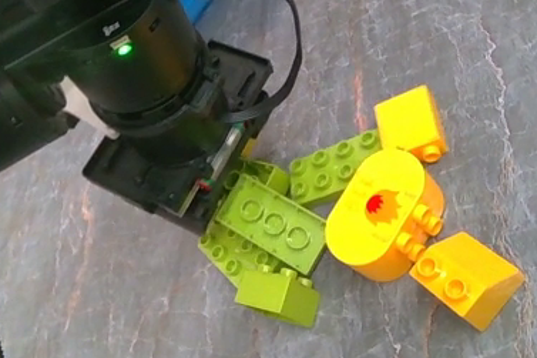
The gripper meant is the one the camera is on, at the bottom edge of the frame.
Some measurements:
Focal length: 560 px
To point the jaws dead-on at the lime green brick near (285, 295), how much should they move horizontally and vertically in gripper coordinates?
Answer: right by 0.5cm, down by 11.9cm
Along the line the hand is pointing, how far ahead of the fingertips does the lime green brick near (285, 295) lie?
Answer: 15.3cm
